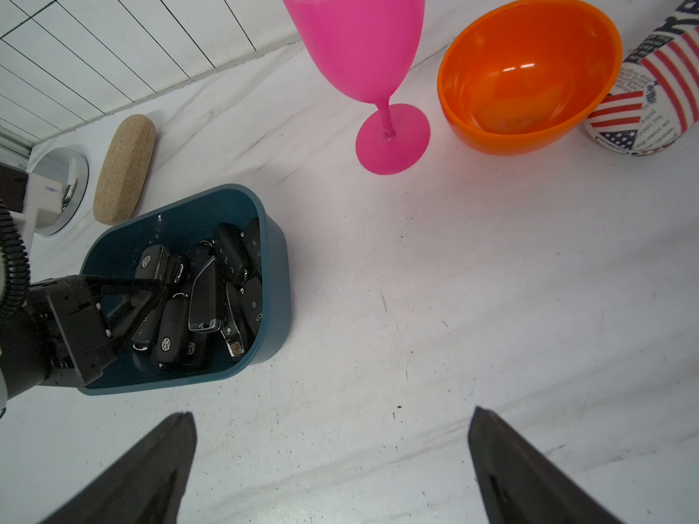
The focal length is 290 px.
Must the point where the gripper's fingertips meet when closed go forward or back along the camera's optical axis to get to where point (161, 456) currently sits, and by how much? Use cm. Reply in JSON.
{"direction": "back", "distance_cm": 1.9}

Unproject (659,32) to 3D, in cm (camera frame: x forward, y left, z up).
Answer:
(21.9, -21.6, 15.0)

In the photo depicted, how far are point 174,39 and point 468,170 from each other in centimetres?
43.8

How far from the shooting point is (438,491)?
0.220m

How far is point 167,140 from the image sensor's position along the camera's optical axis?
428 millimetres

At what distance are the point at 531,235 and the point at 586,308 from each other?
61 mm

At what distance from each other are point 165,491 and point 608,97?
322 mm

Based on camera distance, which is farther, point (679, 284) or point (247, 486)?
point (247, 486)

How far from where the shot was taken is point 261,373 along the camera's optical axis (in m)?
0.286

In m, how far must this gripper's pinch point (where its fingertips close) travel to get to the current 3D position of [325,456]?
0.185

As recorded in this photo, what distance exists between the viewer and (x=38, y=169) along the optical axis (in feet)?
1.579

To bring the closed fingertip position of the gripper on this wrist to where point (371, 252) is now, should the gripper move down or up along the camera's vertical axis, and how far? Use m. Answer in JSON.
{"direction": "up", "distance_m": 0.059}

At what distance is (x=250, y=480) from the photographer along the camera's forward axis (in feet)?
0.857

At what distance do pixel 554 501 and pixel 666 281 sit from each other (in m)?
0.230

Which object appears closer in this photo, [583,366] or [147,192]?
[583,366]

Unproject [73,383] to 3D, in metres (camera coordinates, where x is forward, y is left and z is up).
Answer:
(0.187, 0.187, -0.076)

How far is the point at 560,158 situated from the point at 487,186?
0.189ft

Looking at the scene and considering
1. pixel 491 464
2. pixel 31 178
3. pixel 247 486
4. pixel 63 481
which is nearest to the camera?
pixel 491 464

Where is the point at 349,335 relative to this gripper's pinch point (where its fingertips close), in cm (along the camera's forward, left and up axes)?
(17.4, -0.4, -1.2)

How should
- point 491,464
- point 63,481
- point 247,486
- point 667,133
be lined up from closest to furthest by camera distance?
point 491,464 < point 667,133 < point 247,486 < point 63,481

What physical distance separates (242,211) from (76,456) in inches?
13.46

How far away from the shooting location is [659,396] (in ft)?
0.655

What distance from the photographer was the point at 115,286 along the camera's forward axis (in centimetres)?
22.1

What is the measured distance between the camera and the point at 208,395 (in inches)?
11.70

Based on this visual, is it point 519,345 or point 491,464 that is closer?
point 491,464

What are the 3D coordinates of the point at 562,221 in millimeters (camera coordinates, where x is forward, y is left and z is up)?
(242, -167, 30)

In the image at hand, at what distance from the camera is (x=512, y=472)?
8.1 centimetres
